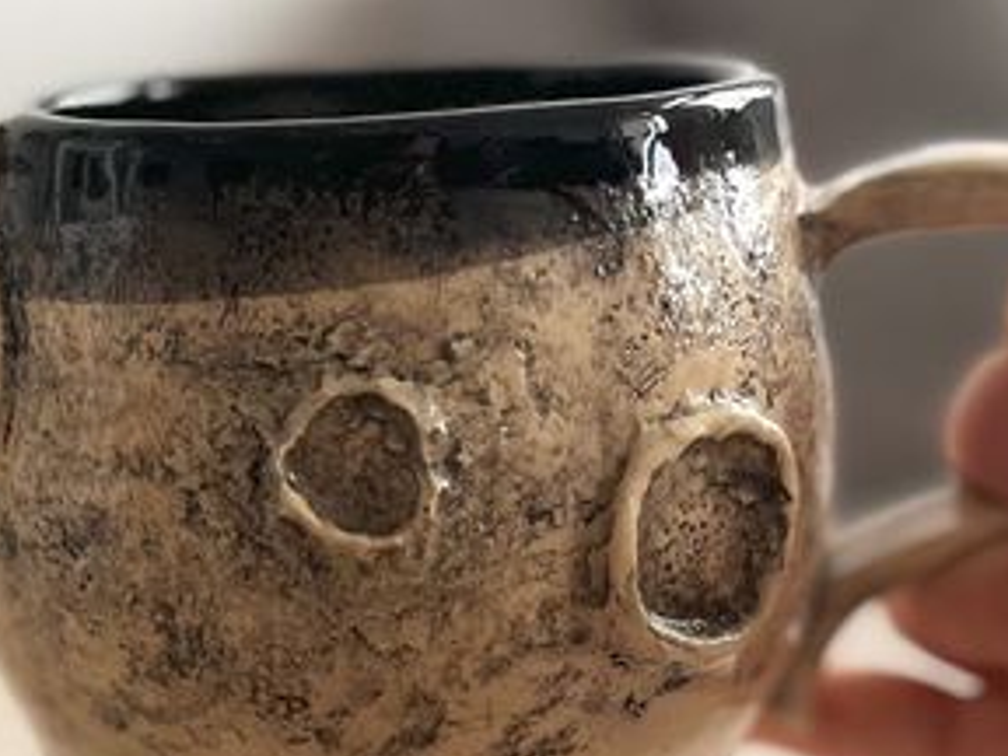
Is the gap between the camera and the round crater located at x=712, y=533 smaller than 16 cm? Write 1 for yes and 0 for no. 0
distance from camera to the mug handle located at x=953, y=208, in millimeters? Roughly 357 mm.
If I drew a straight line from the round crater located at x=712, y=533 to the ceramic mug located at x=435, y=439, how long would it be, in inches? Close to 1.2 in.
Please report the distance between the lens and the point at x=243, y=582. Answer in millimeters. Close to 320 mm.
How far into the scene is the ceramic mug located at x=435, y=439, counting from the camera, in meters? Depth: 0.318 m.
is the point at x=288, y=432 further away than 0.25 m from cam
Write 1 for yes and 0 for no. 1
